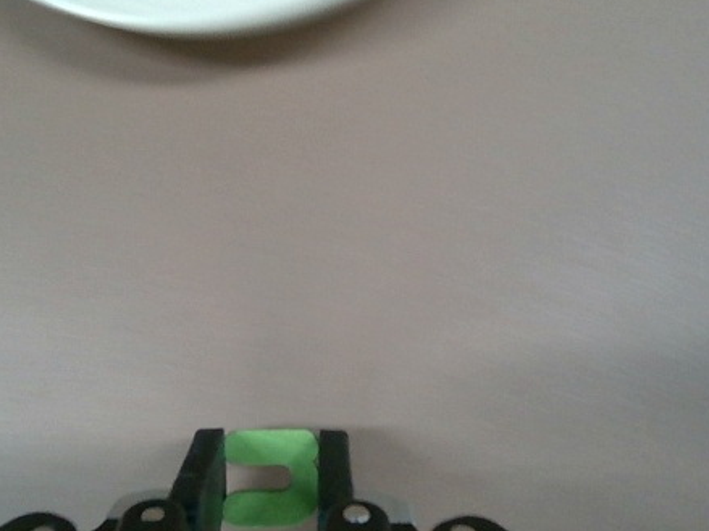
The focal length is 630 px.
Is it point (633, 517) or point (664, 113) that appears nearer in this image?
point (633, 517)

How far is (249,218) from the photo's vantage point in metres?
0.183

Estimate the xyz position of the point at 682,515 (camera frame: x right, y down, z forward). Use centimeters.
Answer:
(8.3, 6.3, 16.5)

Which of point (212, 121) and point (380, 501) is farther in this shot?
point (212, 121)

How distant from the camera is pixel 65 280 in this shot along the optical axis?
0.181m

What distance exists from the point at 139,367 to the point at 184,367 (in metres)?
0.013

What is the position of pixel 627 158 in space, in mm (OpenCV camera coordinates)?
(77, -31, 183)

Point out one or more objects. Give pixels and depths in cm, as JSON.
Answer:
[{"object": "green letter", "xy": [302, 476], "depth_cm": 16.0}]

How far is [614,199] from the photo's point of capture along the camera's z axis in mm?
181

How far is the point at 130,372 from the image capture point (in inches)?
6.89

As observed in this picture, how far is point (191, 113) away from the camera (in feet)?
0.623

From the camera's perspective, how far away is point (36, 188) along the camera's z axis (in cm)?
18.7

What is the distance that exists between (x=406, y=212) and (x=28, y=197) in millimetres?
116

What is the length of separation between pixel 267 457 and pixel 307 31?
128 mm

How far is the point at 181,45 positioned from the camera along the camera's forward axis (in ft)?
0.639

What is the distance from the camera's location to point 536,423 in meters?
0.170

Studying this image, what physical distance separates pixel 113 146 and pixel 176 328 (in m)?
0.061
